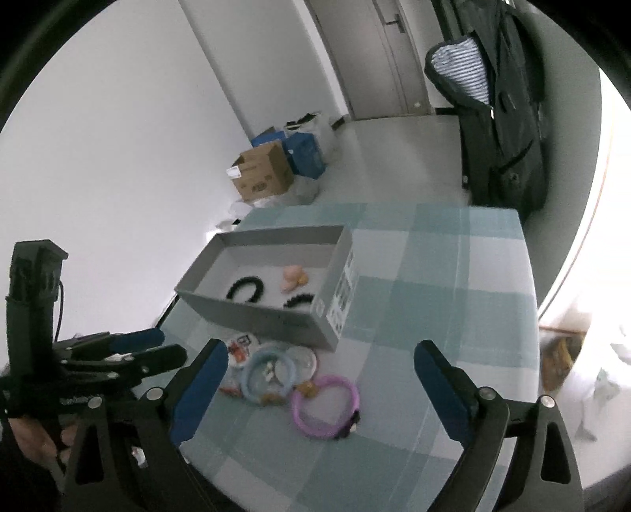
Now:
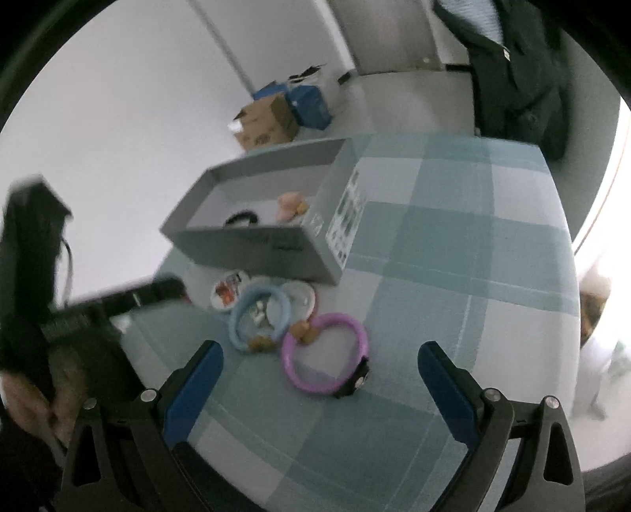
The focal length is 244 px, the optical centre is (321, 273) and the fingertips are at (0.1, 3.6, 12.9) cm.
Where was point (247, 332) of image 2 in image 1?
[258, 387]
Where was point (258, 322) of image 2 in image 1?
[268, 379]
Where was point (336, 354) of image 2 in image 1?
[334, 407]
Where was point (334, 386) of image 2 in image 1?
[333, 431]
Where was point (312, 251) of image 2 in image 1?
[315, 328]
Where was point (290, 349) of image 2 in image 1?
[296, 402]
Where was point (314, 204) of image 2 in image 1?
[318, 291]
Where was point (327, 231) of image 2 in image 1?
[327, 312]
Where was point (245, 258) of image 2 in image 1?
[254, 324]
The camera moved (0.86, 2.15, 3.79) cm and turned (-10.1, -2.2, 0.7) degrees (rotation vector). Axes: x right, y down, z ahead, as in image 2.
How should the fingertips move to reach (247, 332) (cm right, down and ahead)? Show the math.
In image 1: (258, 387)
Lens distortion: too large to triangulate
Depth ≈ 17.6 cm
Right of the camera ≈ -5.6 cm
Down from the camera ≈ 4.5 cm
Offset = (right, down, depth) - fingertips = (-5.6, 4.5, 17.6) - (0.1, 3.6, 12.9) = (-5.7, 0.9, 4.7) cm
Is that point where the fingertips would close? no
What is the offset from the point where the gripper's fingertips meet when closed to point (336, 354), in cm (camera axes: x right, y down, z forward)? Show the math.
In image 1: (334, 407)
Lens distortion: too large to triangulate
Depth ≈ 14.3 cm
Right of the camera ≈ 0.9 cm
Down from the camera ≈ 5.0 cm
Offset = (right, down, depth) - fingertips = (0.9, 5.0, 14.3) - (0.1, 3.6, 12.9) = (0.8, 1.4, 1.4) cm
Is that point where the fingertips would close? maybe
